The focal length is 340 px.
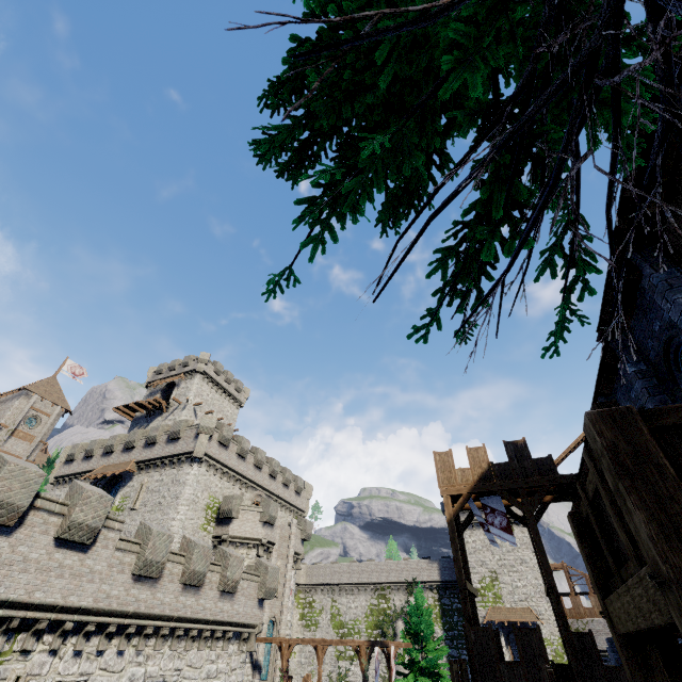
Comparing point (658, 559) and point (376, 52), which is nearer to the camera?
point (658, 559)

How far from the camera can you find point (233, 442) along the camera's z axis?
3491cm

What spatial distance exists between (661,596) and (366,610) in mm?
58240

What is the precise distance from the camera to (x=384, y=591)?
159ft

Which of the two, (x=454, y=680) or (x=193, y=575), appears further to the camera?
(x=193, y=575)

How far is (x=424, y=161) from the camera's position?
3.19 meters

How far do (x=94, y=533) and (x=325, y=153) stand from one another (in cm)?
1753

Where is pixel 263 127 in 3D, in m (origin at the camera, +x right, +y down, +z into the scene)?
(-0.69, -1.91, 3.05)

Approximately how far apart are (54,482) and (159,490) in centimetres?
1621

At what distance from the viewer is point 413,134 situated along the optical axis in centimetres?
312

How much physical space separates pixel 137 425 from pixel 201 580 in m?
34.7

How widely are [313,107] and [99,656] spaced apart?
2090 centimetres

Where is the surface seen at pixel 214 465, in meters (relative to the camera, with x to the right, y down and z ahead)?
(-11.91, 11.71, 32.16)

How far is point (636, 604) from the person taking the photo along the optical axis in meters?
2.97

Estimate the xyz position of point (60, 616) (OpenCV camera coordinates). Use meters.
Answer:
(-10.49, 10.29, 12.74)

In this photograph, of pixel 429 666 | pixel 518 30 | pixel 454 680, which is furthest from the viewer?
pixel 429 666

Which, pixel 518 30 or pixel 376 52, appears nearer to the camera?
pixel 518 30

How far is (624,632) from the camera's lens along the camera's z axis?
11.9ft

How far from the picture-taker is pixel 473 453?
64.2 ft

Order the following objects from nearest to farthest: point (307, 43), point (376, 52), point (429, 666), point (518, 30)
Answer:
point (518, 30), point (376, 52), point (307, 43), point (429, 666)

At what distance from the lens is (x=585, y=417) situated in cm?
291

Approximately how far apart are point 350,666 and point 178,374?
45.6m

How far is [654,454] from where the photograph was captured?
2.51m
